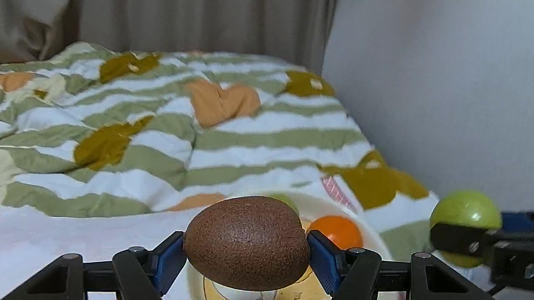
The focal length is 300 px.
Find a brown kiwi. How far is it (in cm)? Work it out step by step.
Position in the image: (247, 243)
Endpoints: (183, 248), (306, 240)
Size in pixels = √((306 - 183)² + (248 - 240)²) = 123 px
Actual size ≈ 5.7 cm
Depth = focal length × actual size / size in pixels = 300 × 5.7 / 123 = 13.9 cm
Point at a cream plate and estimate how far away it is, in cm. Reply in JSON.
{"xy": [364, 222], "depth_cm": 30.5}
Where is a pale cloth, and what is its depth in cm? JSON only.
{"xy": [44, 250], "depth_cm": 25.8}
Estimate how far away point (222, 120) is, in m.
0.81
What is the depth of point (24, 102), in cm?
69.5
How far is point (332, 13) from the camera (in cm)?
113.8
